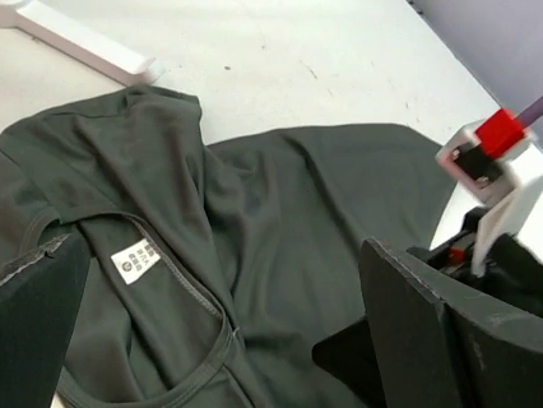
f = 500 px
The range from the camera to the point at [431, 217] is 52.1 cm.
How much farther the point at [426, 8] is than the point at [35, 88] from the camera: 42.8 cm.
When the point at [542, 204] and the point at [158, 403] are compared by camera distance, the farther is the point at [542, 204].
The depth of the point at [267, 101] is 55.3 cm.
Relative to the camera, the point at [376, 92] sits at a depth of 63.4 cm.
In the real scene, the point at [267, 101] and the point at [426, 8] are separated by 48.5 cm, point to point.
As the crow flies, the point at [431, 217] to the point at [542, 204] is 17.4 cm.
